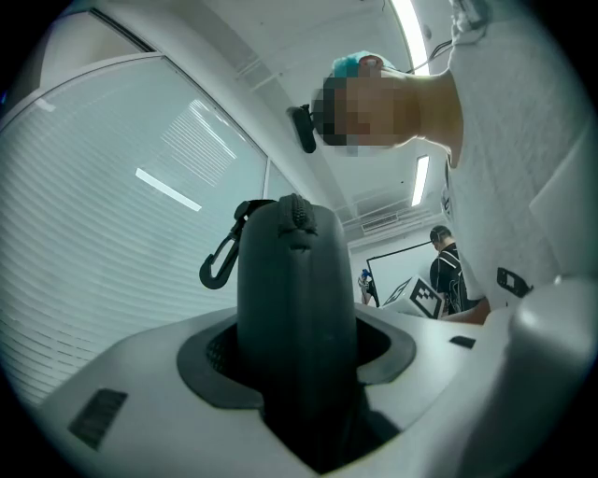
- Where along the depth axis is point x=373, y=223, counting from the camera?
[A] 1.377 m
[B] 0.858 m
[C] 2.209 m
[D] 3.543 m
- [D] 3.543 m
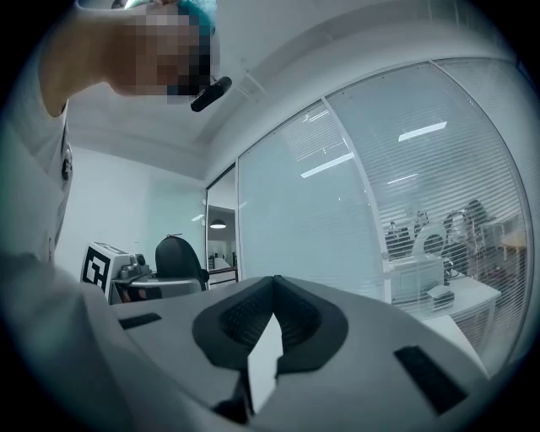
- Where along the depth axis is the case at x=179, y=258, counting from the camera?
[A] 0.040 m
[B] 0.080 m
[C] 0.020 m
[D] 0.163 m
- [D] 0.163 m
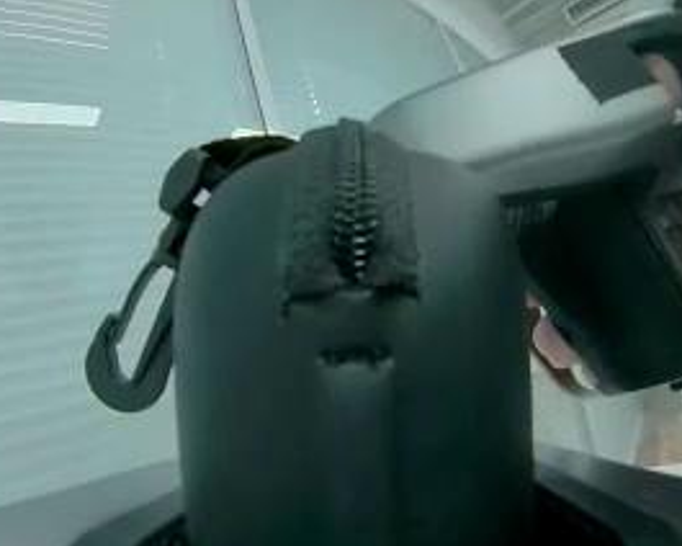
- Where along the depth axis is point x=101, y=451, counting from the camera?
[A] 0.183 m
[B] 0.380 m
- [B] 0.380 m
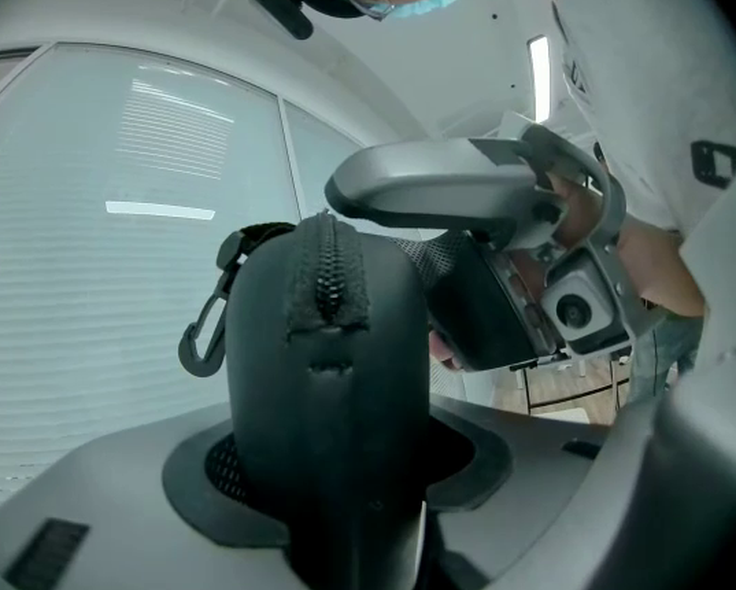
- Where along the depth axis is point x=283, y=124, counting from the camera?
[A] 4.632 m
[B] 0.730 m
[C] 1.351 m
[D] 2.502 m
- [B] 0.730 m
